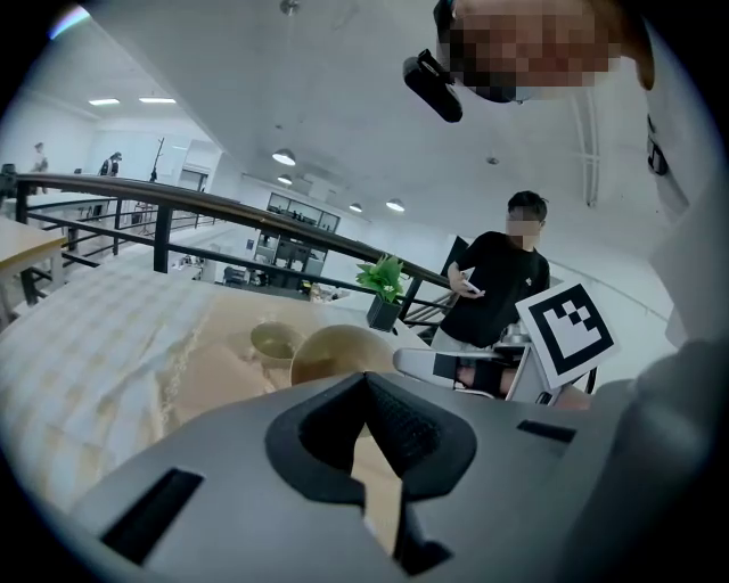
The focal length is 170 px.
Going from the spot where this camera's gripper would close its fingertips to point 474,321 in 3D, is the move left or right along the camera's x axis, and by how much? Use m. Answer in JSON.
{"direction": "right", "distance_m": 0.551}

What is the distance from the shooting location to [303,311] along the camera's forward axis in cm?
55.8

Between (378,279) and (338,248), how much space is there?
1.179 ft

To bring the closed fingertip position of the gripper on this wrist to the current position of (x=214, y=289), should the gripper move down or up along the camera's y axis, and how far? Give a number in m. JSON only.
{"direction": "up", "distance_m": 0.047}

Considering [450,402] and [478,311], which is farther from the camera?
[478,311]

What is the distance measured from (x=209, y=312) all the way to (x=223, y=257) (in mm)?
425

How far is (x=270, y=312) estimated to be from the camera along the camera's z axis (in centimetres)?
47.1

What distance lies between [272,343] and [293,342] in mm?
45

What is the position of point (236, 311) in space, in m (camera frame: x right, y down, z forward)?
(-0.340, 0.064, 0.401)

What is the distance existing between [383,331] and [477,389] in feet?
1.729

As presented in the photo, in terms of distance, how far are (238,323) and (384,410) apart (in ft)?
1.394

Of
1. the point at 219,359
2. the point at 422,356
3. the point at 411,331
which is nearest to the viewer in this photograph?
the point at 422,356

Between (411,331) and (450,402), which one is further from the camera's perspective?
(411,331)

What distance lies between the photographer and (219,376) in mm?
223

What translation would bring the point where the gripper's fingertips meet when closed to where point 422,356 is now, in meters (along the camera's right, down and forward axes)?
(0.049, 0.014, 0.044)

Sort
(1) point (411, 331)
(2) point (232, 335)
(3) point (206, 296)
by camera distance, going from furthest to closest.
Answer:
(1) point (411, 331) > (3) point (206, 296) > (2) point (232, 335)

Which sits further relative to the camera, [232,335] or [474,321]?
[474,321]

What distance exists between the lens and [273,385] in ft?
0.865

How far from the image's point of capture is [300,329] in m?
0.454

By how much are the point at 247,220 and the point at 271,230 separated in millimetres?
107

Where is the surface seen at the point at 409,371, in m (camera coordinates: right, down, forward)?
(0.047, 0.084, 0.158)

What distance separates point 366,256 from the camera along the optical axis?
88.7 centimetres

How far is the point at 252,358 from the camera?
0.295 m

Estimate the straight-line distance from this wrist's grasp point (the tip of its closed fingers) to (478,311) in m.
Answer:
0.876

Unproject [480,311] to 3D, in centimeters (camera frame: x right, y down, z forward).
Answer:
(58.7, 12.0, 76.1)

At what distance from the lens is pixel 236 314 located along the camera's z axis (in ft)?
1.272

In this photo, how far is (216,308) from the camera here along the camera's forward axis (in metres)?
0.374
